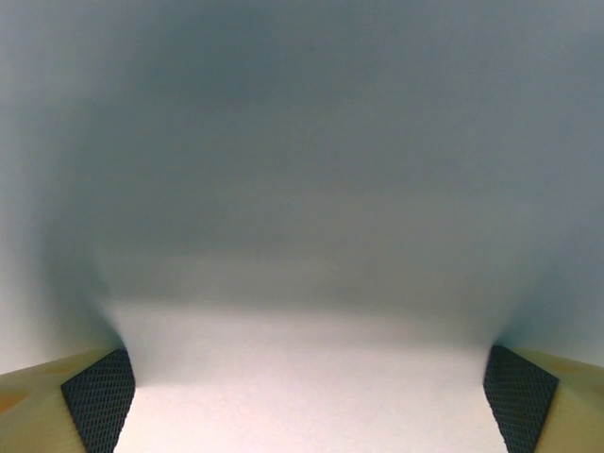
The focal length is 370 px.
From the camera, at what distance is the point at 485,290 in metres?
0.084

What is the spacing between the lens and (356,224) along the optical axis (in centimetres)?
7.8

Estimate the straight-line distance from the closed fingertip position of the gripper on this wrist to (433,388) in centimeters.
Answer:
3.3

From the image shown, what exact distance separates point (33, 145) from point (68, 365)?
47 millimetres

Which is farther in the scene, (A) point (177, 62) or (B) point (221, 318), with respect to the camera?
(B) point (221, 318)

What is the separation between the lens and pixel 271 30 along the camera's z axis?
6.4cm

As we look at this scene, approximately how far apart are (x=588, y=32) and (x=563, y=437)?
0.237ft

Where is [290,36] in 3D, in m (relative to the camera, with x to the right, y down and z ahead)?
(-0.002, -0.034, 0.064)

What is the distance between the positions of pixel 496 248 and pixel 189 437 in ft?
0.310

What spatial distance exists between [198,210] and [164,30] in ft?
0.110

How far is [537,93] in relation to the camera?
6.8 centimetres

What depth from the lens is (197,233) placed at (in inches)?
3.10

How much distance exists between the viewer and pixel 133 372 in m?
0.094

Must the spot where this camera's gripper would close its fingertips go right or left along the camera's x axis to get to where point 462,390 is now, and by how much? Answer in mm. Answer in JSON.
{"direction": "right", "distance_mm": 40}

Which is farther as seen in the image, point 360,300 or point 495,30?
point 360,300

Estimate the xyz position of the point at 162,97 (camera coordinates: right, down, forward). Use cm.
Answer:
(-2.6, -2.5, 6.8)

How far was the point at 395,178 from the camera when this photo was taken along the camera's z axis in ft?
0.243

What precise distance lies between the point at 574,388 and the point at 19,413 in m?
0.097

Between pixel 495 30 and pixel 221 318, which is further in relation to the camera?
pixel 221 318

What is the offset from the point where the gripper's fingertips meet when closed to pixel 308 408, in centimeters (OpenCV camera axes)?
(0.0, 1.3, 0.5)

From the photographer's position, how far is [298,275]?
0.271ft

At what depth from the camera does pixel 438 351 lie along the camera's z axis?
0.091 m

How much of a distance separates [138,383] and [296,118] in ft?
0.256

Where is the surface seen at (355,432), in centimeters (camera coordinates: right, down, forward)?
(1.4, 5.6, 10.2)

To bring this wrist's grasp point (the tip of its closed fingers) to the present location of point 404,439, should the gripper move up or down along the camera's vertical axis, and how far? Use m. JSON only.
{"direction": "down", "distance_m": 0.024}
